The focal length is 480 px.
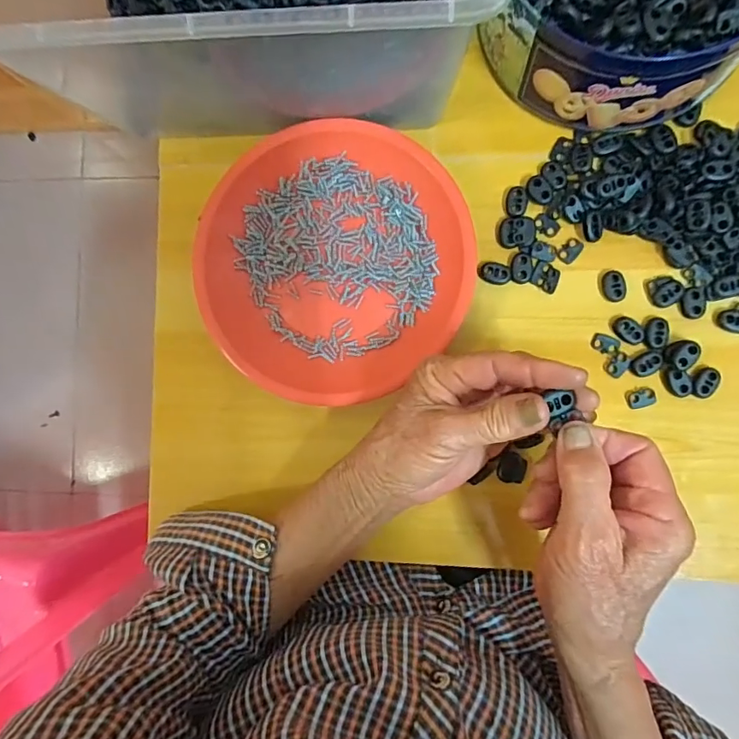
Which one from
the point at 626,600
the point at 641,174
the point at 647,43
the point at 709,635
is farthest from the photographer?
the point at 709,635

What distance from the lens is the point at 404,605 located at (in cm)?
34.3

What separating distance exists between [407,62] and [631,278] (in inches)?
8.31

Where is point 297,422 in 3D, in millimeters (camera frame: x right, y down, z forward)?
(-55, 40, 366)

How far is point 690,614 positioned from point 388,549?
2.866 ft

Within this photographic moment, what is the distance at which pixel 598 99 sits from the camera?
1.002ft

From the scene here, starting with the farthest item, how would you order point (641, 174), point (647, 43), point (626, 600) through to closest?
point (641, 174), point (647, 43), point (626, 600)

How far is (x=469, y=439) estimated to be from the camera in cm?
26.5

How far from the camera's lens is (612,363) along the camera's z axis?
34.0 cm

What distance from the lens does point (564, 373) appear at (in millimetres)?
250

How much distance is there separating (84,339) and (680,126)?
950 millimetres

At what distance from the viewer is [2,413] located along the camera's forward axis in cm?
92.1

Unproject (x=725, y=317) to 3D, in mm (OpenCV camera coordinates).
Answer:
(245, -36, 332)

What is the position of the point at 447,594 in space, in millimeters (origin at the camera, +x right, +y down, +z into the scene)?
(56, 162, 348)

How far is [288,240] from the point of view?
0.360 metres

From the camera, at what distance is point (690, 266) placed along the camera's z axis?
33.4 centimetres

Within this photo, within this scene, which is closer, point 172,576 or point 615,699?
point 615,699

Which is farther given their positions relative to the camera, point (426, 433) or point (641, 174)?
point (641, 174)

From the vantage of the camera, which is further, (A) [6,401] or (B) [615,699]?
(A) [6,401]

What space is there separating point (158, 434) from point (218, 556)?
0.117 meters

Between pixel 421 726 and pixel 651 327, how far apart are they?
28.8 cm

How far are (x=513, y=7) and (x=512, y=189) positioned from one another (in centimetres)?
10.7

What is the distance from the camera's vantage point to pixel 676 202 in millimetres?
322
